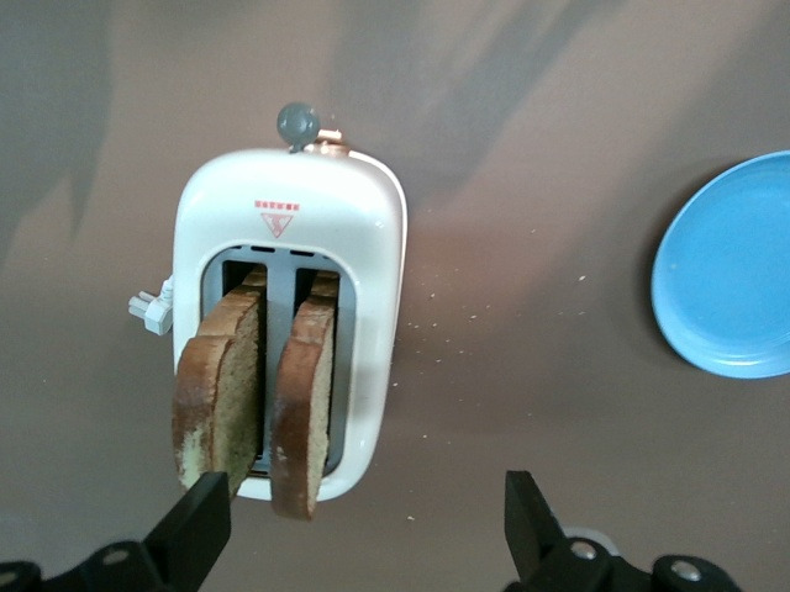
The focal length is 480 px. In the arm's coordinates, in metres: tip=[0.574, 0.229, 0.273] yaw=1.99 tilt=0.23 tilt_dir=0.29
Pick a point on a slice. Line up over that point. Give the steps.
Slice: pixel (303, 391)
Where the gripper would land: (386, 343)
Offset right in the image ≈ -0.036 m
Offset up in the image ≈ 0.004 m
Image right, in the arm's axes = (cos(yaw), sin(yaw)) = (cos(1.99), sin(1.99)) = (-0.407, 0.913)
Image up, in the arm's axes = (-sin(yaw), cos(yaw)) = (-0.913, -0.407)
Move = offset right × image right + offset up × image up = -0.036 × (-0.407, 0.913) + 0.004 × (-0.913, -0.407) = (0.011, -0.034) m
Goal = tip + move = (0.574, 0.229) + (0.011, -0.034) = (0.585, 0.195) m
Distance to move = √(0.011² + (-0.034)²) = 0.036 m
Lined up to begin with (within 0.02 m)? 0.036 ≥ 0.02, so no
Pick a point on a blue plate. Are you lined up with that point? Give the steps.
Blue plate: pixel (722, 259)
Where the gripper would land: (386, 343)
Offset right in the image ≈ 0.291 m
Offset up in the image ≈ 0.008 m
Image right, in the arm's axes = (cos(yaw), sin(yaw)) = (cos(1.99), sin(1.99)) = (-0.407, 0.913)
Image up, in the arm's axes = (-sin(yaw), cos(yaw)) = (-0.913, -0.407)
Move = offset right × image right + offset up × image up = 0.291 × (-0.407, 0.913) + 0.008 × (-0.913, -0.407) = (-0.126, 0.262) m
Goal = tip + move = (0.574, 0.229) + (-0.126, 0.262) = (0.448, 0.491) m
Distance to move = √((-0.126)² + 0.262²) = 0.291 m
Lined up (within 0.02 m)? 0.291 ≥ 0.02, so no
